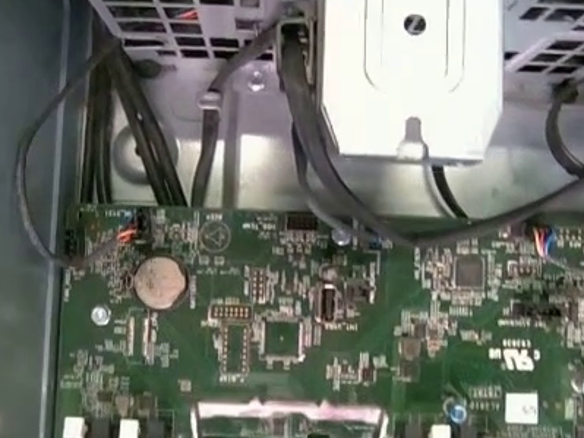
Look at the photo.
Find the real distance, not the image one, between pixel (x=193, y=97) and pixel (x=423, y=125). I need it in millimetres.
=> Roughly 127 mm.
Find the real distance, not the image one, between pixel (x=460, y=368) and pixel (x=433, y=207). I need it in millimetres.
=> Roughly 67 mm.
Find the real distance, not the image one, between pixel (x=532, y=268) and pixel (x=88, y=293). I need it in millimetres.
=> Roughly 178 mm.
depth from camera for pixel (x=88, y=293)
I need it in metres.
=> Roughly 0.228 m.
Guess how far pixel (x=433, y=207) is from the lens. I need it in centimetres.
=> Roughly 24.9 cm.
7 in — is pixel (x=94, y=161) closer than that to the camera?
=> No.
